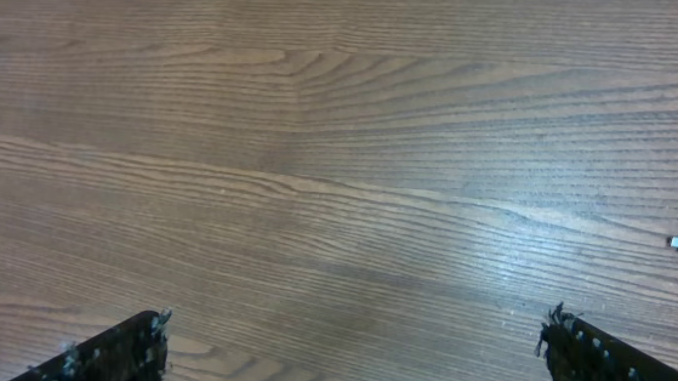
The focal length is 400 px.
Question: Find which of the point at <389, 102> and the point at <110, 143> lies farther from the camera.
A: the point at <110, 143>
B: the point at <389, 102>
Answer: A: the point at <110, 143>

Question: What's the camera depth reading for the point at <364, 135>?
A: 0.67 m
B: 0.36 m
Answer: B: 0.36 m

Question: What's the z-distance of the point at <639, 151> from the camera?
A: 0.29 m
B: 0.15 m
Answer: A: 0.29 m

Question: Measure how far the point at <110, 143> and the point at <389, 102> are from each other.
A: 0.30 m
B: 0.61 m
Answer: A: 0.30 m

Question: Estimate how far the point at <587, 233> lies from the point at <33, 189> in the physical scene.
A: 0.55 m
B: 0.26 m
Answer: A: 0.55 m

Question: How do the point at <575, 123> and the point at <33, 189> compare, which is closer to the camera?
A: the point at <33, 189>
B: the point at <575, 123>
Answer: B: the point at <575, 123>

